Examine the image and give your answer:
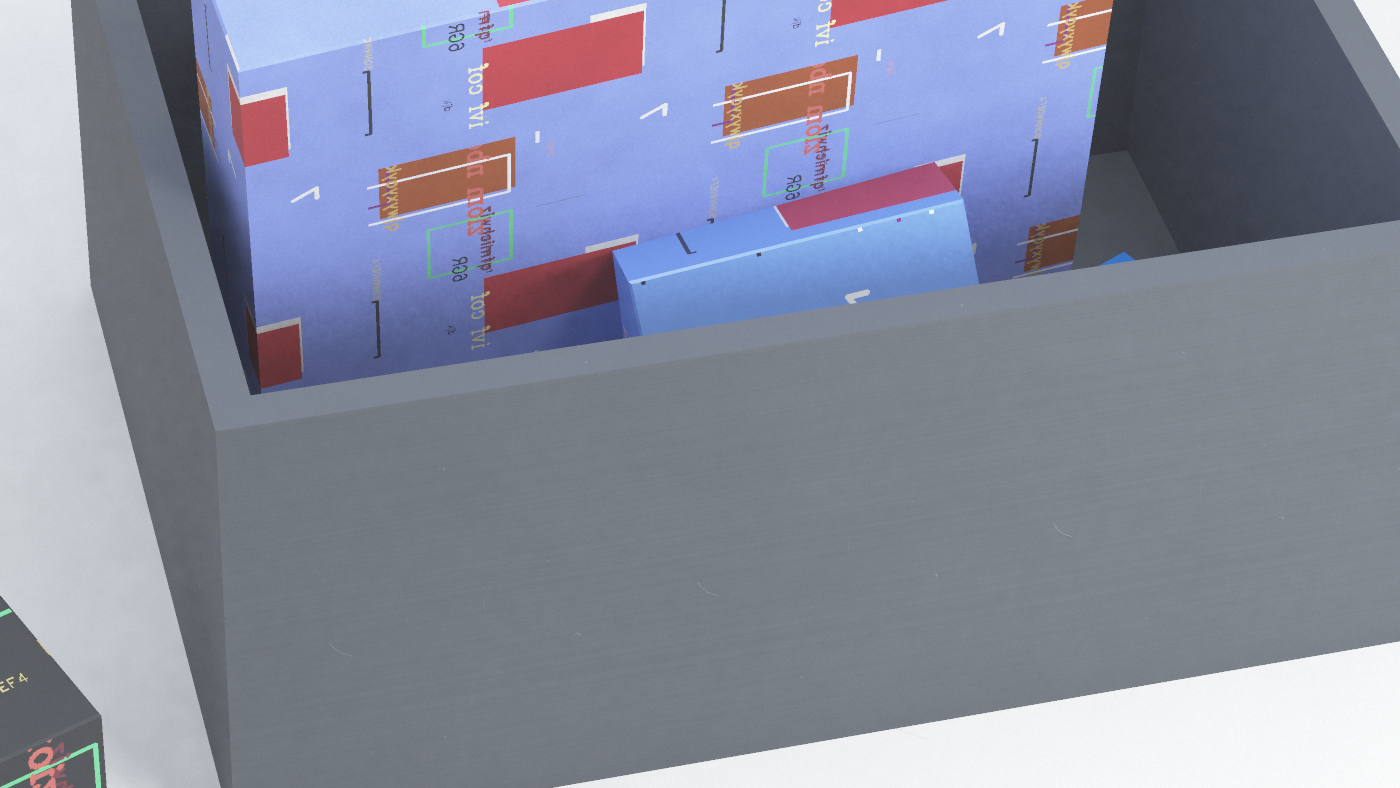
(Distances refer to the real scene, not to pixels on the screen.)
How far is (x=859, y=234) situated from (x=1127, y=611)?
0.148 metres

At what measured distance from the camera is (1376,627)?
1499mm

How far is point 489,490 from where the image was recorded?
135.5 cm

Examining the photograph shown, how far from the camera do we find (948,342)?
136.3 cm

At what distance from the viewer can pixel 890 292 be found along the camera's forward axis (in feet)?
4.693

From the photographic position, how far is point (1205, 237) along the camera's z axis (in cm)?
160.8

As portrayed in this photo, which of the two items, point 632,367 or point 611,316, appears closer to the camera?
point 632,367

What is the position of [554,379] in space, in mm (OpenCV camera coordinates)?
(-41, -4, 1332)

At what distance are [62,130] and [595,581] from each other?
370 millimetres

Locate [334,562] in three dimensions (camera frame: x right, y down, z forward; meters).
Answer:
(-0.105, 0.048, 1.358)

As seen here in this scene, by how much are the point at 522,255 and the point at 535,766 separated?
0.509 ft

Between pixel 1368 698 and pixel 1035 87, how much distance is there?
0.725ft

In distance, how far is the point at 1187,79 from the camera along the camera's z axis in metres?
1.601

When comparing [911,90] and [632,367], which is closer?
[632,367]

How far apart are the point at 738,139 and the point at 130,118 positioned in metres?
0.181

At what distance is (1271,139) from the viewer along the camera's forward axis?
152.9cm

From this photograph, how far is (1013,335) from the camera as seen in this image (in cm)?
136.8

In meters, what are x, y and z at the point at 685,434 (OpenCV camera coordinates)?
(-0.004, 0.012, 1.360)

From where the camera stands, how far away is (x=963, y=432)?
1390mm

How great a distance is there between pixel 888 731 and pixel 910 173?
0.173 metres
